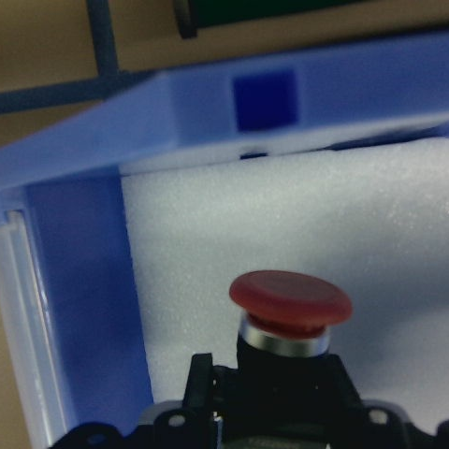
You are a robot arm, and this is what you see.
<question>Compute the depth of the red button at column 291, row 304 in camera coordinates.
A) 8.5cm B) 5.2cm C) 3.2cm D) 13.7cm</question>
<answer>D</answer>
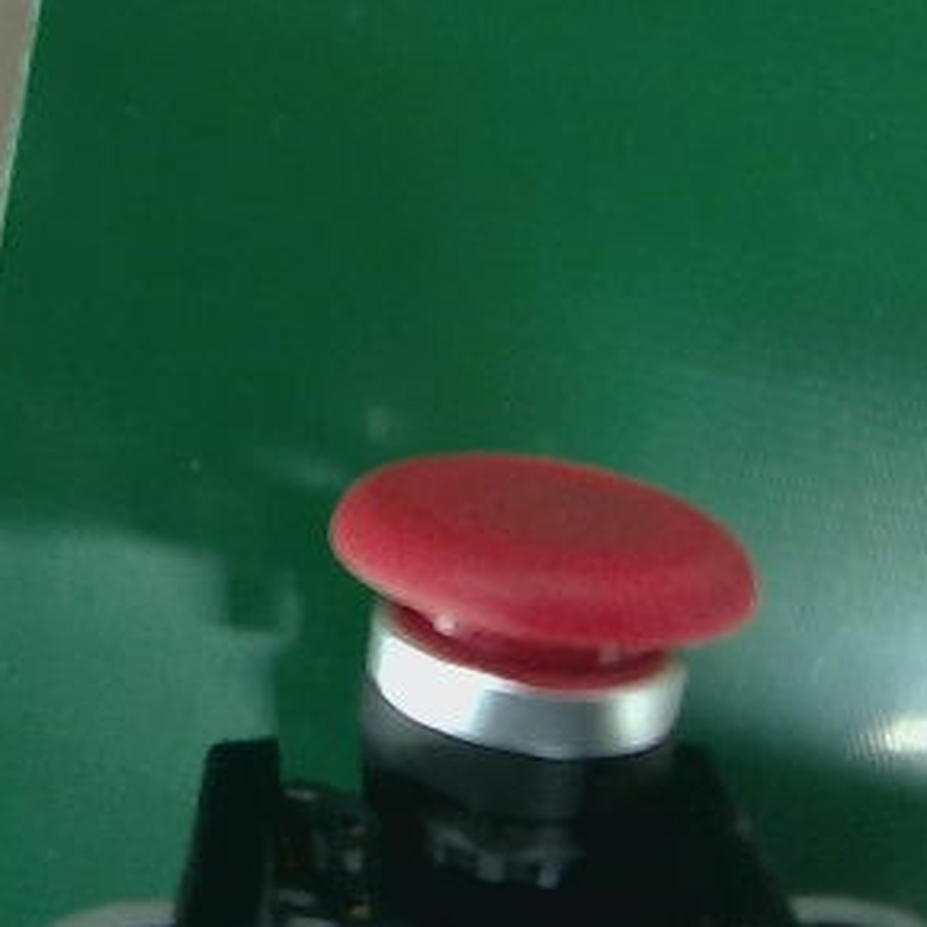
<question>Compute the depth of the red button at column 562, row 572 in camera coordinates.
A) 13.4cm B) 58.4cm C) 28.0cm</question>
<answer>A</answer>
